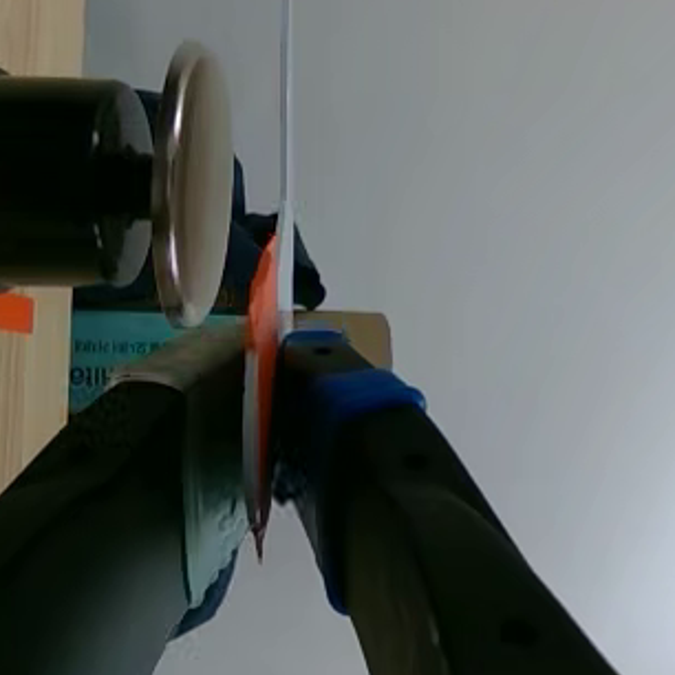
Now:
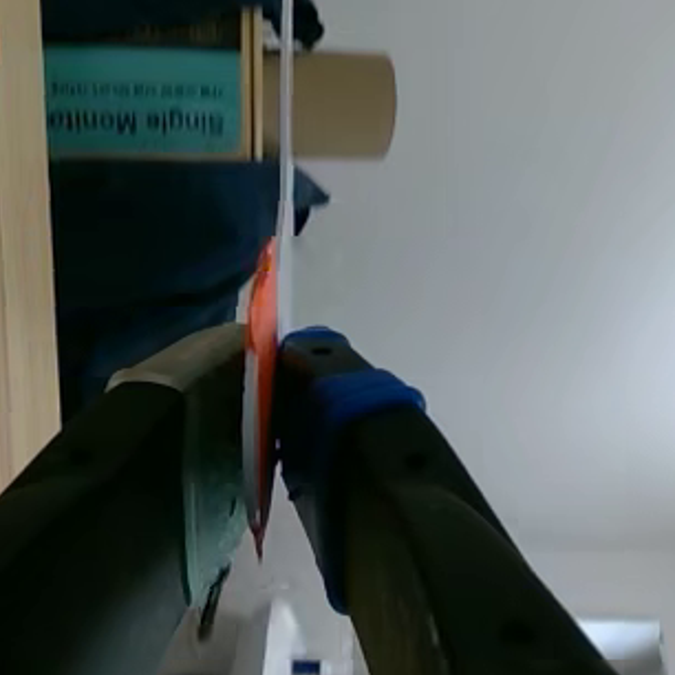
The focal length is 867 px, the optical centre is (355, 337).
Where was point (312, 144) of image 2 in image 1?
hidden
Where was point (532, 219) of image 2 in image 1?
[528, 456]
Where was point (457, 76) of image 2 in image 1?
[450, 323]
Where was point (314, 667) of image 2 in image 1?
out of view
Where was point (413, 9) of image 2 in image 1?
[407, 265]
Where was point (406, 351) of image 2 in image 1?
hidden
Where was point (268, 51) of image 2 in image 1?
hidden
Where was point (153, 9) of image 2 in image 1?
hidden
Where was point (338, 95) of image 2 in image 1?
hidden
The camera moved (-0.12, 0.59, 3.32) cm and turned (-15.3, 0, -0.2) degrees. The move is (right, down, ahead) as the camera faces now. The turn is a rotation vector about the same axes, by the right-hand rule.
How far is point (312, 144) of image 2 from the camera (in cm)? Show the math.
In image 1: hidden, so can't triangulate
Depth ~ 62.2 cm
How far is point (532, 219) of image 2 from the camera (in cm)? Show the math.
In image 1: (528, 456)
Lens distortion: small
Corrected for the turn = (528, 456) rotated by (15.3, 0, 0.2) degrees = (528, 224)
Disparity in y = 224 - 219 = 5 px, too small to triangulate
Depth ~ 142.6 cm
